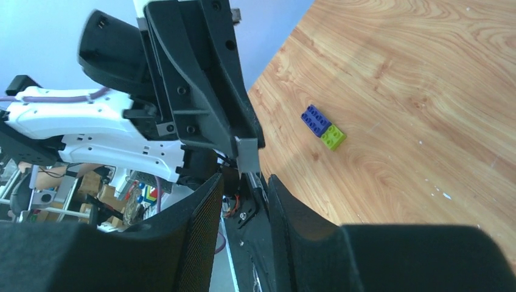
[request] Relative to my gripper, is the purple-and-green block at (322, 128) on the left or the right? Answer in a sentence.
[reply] Measured against the claw, the purple-and-green block at (322, 128) lies right.
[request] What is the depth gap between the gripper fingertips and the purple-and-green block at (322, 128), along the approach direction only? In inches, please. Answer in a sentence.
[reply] The remaining forward travel before the fingers are even with the purple-and-green block at (322, 128) is 8.5in.
